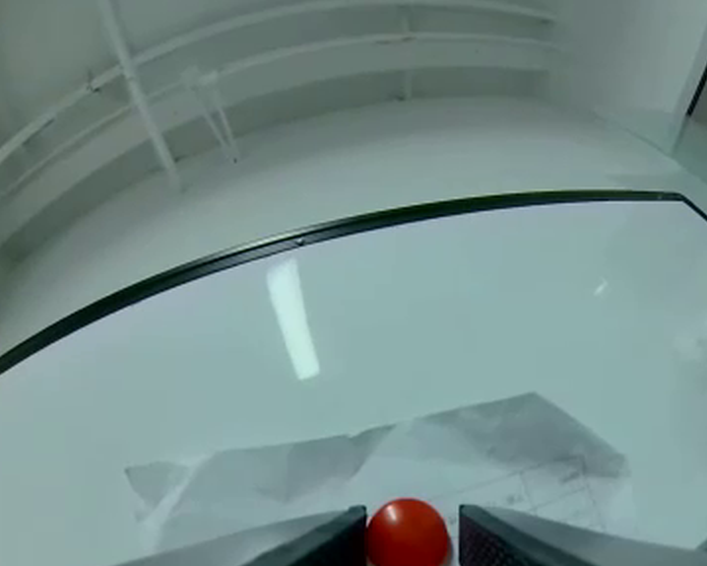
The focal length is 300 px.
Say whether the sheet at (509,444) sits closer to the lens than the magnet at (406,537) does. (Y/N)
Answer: N.
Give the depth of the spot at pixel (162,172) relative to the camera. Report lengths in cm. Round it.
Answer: 156 cm.
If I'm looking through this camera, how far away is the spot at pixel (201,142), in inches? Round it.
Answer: 65 in.
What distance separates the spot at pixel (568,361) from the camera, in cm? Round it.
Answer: 12 cm.
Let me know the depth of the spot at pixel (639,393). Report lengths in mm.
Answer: 101 mm.
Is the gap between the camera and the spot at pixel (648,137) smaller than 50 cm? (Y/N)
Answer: N.
